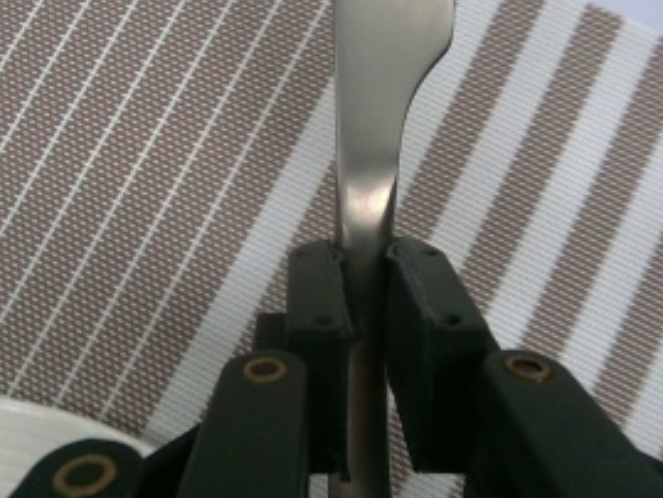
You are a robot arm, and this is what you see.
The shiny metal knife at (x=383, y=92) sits 9cm from the camera.
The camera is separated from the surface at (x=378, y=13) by 9cm.
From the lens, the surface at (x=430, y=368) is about 7cm away.
